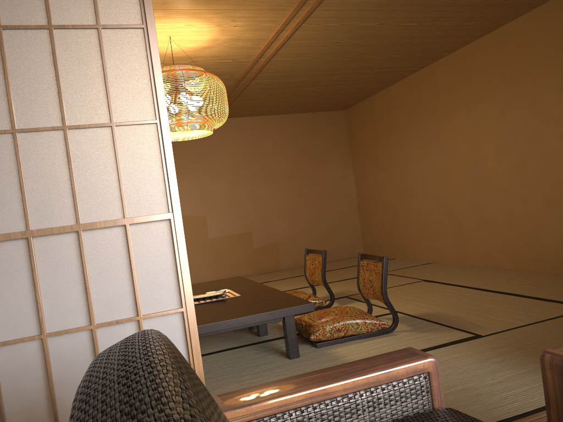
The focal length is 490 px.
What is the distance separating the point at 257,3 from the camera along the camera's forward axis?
359cm

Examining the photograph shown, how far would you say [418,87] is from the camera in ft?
20.7

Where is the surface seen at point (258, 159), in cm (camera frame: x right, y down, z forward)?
(-37, -98, 777)

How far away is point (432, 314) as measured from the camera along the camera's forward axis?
3.82 metres

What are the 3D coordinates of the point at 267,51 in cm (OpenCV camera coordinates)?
(-14, -163, 470)

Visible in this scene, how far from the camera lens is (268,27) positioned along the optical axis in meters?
4.09

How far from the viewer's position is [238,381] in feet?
9.41

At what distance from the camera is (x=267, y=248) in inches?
307

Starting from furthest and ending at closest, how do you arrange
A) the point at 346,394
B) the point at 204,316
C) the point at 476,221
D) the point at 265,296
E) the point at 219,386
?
the point at 476,221, the point at 265,296, the point at 204,316, the point at 219,386, the point at 346,394

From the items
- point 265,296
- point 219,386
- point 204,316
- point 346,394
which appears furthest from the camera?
point 265,296

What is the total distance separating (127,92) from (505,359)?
236cm

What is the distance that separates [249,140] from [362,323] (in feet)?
16.1

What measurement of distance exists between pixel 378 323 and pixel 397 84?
4.32 metres

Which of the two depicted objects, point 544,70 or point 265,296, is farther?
point 544,70

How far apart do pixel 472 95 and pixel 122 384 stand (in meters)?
5.53

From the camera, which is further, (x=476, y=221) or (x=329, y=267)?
(x=329, y=267)

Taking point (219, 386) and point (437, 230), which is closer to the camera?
point (219, 386)

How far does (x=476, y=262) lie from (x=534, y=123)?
1.76 metres

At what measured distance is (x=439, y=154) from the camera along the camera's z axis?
609 cm

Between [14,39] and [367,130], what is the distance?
6049 mm

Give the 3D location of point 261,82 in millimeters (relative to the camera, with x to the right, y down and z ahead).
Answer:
(-231, -1643, 5774)

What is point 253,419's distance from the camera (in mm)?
1146

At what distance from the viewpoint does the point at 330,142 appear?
322 inches
